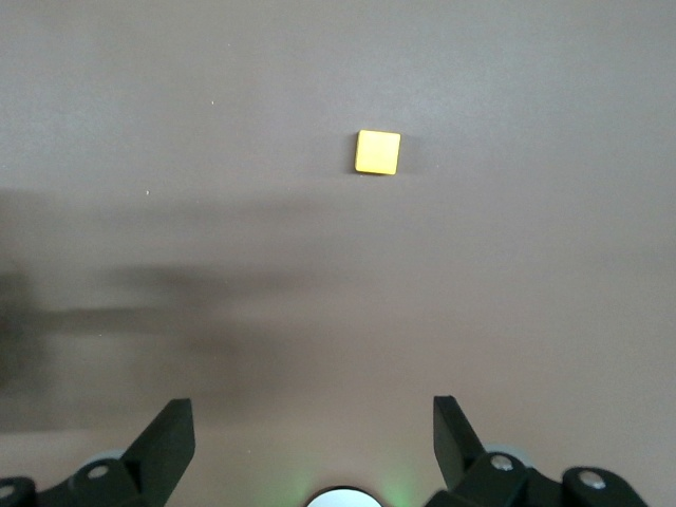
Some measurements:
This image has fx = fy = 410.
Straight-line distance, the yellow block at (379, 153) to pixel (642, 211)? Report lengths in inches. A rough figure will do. 15 in
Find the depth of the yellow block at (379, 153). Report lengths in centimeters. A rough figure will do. 52 cm
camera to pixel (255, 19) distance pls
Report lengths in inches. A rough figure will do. 20 in
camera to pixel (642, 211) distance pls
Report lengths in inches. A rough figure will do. 22 in
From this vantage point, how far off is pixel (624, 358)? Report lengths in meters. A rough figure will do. 0.63 m
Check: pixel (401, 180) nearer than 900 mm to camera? yes
